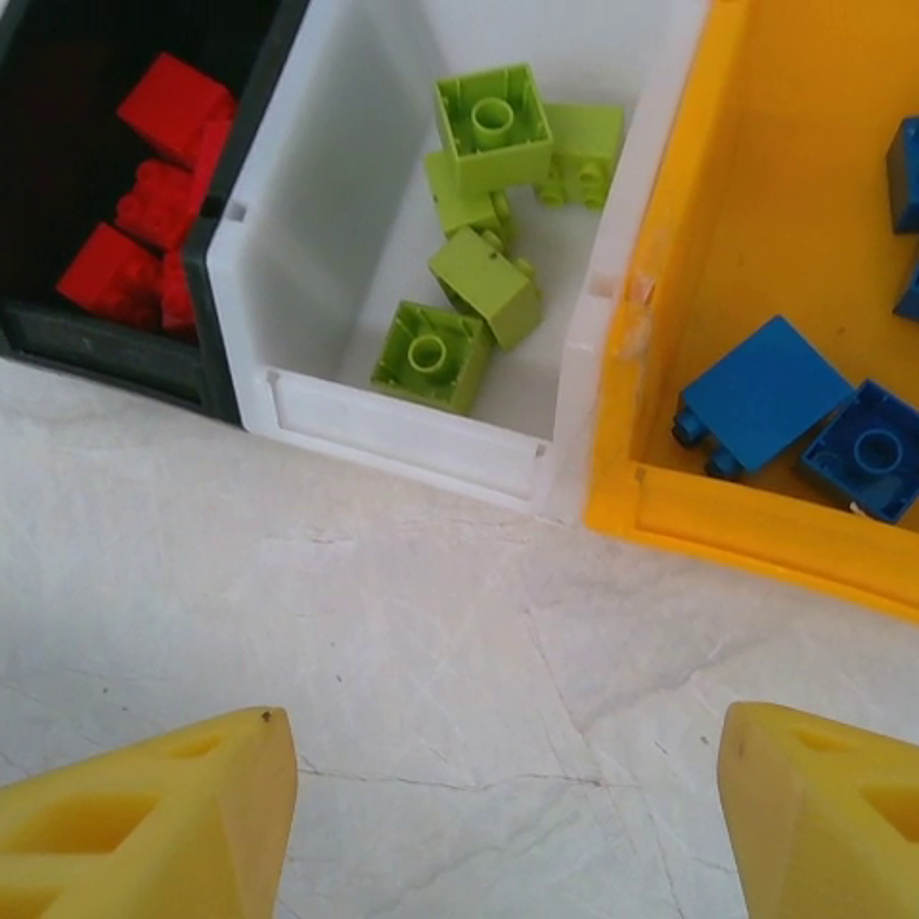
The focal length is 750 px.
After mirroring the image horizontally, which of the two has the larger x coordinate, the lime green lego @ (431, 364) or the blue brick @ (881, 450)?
The lime green lego.
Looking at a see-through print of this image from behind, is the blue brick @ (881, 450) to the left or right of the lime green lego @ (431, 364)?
Left.
